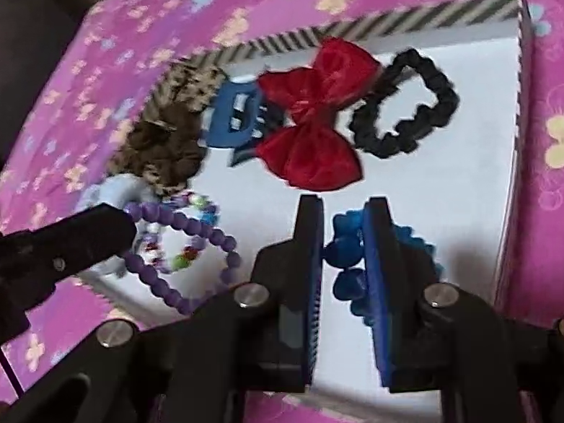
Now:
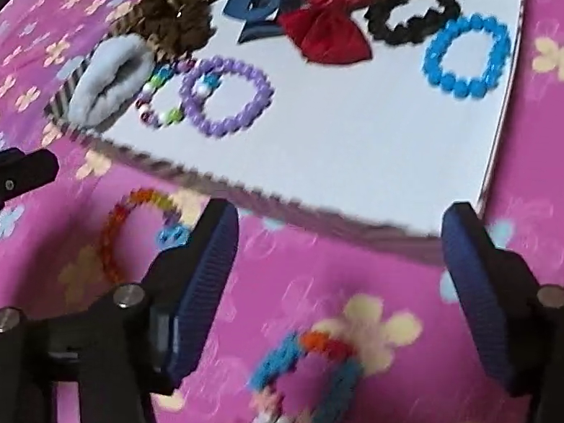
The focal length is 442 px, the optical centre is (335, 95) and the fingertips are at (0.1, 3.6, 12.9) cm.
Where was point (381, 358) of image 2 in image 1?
out of view
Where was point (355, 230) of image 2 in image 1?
[359, 409]
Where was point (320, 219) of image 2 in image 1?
[325, 400]
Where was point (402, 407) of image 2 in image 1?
out of view
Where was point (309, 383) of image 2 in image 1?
out of view
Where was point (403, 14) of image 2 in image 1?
[391, 113]
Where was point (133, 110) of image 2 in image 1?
[144, 256]
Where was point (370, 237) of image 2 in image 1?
[374, 416]
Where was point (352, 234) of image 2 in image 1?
[356, 412]
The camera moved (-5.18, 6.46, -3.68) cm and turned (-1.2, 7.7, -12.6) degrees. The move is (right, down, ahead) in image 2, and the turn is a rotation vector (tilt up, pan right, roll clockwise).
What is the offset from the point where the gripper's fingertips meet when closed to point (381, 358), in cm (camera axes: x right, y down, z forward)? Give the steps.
Same point in image 1: out of view, so can't triangulate
Depth by eye ≈ 16.1 cm
Right of the camera ≈ 2.0 cm
Down from the camera ≈ 11.0 cm
Offset = (right, down, depth) - fingertips = (2.0, 11.0, 16.1) - (0.1, 3.6, 12.9) = (1.9, 7.4, 3.2) cm
Would the fingertips close on that exact spot? no
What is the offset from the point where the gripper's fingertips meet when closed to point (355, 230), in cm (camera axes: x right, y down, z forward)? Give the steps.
Same point in image 1: (359, 409)
Lens distortion: too large to triangulate
Depth by eye ≈ 18.1 cm
Right of the camera ≈ 0.9 cm
Down from the camera ≈ 5.7 cm
Offset = (right, down, depth) - fingertips = (0.9, 5.7, 18.1) - (0.1, 3.6, 12.9) = (0.8, 2.1, 5.2) cm
Would the fingertips close on that exact spot? no
